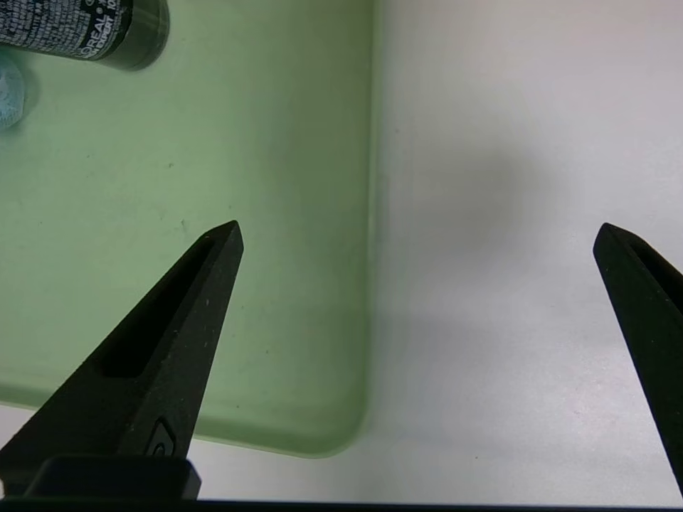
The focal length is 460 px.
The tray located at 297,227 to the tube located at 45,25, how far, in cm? 13.0cm
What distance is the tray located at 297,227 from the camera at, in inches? 9.4in
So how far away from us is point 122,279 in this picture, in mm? 272mm
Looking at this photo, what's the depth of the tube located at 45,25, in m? 0.192m
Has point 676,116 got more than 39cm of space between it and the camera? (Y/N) N
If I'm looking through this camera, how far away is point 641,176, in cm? 19.0cm
